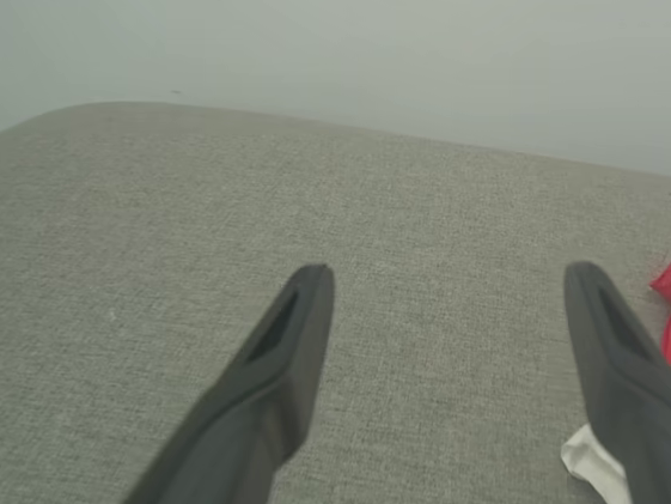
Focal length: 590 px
**So which is further, pixel (602, 231) or pixel (589, 465)?
A) pixel (602, 231)
B) pixel (589, 465)**
A

**Depth to pixel (653, 307), please.
A) 50 cm
B) 27 cm**
B

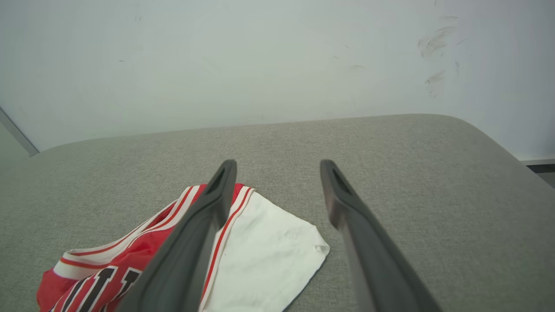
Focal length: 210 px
**So which is further, pixel (505, 154) or pixel (494, 193)?
A) pixel (505, 154)
B) pixel (494, 193)**
A

**Depth to pixel (367, 67), please.
A) 54 cm
B) 98 cm**
A

